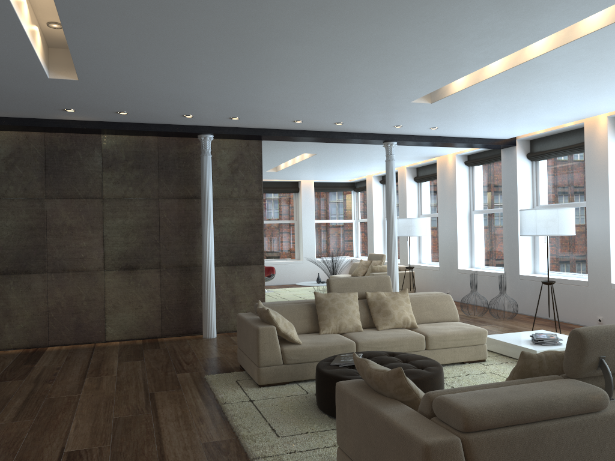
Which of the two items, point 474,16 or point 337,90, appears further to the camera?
point 337,90

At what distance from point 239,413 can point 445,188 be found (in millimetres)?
8089

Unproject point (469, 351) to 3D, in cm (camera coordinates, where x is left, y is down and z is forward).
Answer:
(-174, 130, 571)

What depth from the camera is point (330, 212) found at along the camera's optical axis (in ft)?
53.0

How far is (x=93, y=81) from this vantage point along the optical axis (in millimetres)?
5253

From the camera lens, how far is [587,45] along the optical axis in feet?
14.8

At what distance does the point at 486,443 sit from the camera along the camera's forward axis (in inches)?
89.2

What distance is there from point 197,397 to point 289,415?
3.36 ft

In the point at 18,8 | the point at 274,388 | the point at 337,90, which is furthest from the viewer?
the point at 337,90

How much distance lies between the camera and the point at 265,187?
1539 centimetres

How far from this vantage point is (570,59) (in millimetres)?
4876

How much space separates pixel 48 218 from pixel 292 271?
883 centimetres

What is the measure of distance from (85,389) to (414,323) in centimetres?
342

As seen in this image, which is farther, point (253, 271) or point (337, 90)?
point (253, 271)

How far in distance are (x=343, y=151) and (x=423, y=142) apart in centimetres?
188

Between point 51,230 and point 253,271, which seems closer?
point 51,230

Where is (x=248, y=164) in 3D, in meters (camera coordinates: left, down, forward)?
(0.89, -1.00, 8.09)

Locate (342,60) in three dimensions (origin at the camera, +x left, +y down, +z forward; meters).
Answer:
(-0.31, -1.52, 4.76)

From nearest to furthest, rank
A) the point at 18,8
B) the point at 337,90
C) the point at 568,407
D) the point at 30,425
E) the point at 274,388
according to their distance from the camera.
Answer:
the point at 568,407
the point at 18,8
the point at 30,425
the point at 274,388
the point at 337,90

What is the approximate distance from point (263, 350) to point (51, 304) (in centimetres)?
377

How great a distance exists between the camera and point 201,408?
4.49m

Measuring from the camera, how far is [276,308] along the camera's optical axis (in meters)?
5.70

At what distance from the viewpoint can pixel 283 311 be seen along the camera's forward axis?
569cm
